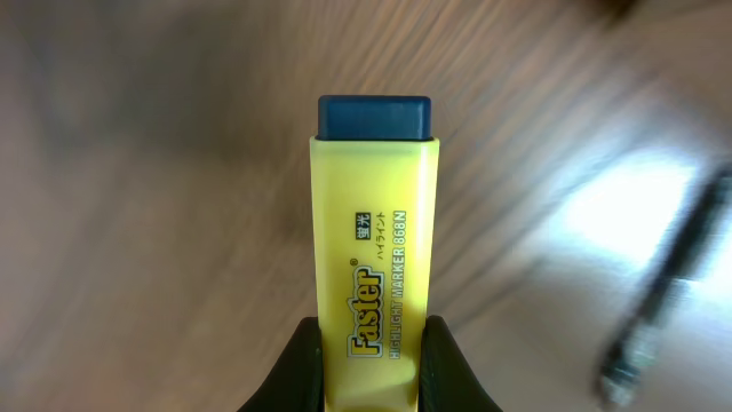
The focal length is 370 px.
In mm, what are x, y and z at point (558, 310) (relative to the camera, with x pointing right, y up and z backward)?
(102, -56, -200)

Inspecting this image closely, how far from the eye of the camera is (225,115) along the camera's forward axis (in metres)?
0.189

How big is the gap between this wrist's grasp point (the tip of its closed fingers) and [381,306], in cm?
2.2

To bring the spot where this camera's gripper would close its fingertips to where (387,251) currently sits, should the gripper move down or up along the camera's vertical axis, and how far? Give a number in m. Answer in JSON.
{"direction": "up", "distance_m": 0.025}

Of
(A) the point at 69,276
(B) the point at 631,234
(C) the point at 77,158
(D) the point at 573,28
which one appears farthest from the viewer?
(A) the point at 69,276

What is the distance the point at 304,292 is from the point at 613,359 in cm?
17.7

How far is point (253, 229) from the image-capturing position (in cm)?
20.6

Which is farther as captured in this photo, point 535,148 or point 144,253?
point 144,253

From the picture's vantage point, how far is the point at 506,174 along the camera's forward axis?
18.2cm

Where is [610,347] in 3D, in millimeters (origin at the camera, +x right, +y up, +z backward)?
(133, -77, -202)

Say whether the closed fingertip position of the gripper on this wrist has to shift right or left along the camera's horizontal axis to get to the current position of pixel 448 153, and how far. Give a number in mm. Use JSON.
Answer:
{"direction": "right", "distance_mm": 40}

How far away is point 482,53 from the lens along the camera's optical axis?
168 mm

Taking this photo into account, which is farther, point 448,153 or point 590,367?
point 590,367

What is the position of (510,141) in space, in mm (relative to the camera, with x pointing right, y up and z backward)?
(68, 31, -177)

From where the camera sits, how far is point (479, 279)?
199 millimetres

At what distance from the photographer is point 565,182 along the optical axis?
0.590 feet

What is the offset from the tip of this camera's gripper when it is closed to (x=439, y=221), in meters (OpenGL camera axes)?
(0.037, 0.026, -0.097)

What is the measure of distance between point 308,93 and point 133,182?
0.113m

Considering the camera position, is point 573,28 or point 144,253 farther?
point 144,253

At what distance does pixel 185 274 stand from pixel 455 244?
0.516ft

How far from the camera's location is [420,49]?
0.558ft

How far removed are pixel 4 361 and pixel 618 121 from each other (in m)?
0.404

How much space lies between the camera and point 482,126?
0.177 meters

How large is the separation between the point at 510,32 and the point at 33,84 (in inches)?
9.58

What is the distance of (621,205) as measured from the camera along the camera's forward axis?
7.08 inches

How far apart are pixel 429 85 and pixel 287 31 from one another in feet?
0.234

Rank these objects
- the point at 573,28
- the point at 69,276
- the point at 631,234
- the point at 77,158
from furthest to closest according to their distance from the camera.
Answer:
1. the point at 69,276
2. the point at 77,158
3. the point at 631,234
4. the point at 573,28
